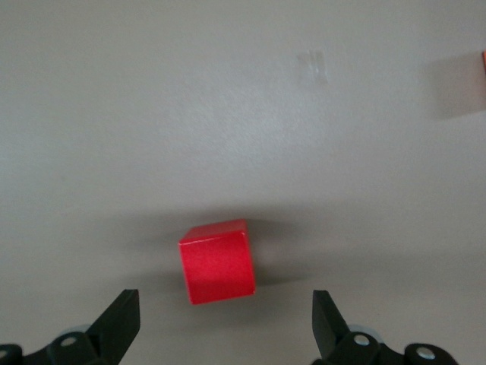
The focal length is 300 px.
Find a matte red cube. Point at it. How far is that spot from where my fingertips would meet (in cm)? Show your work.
Where the fingertips would meet: at (226, 297), depth ≈ 16.4 cm
Matte red cube: at (216, 261), depth ≈ 21.0 cm
Ahead = object depth - fingertip depth = 21.0 - 16.4 = 4.6 cm
Right of the fingertips ≈ -1.0 cm
Down from the fingertips ≈ -0.9 cm
Straight-line distance = √(ahead² + right² + down²) = √(4.6² + (-1.0)² + (-0.9)²) = 4.8 cm
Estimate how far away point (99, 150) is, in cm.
25.1
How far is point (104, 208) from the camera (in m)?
0.26
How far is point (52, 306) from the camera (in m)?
0.26
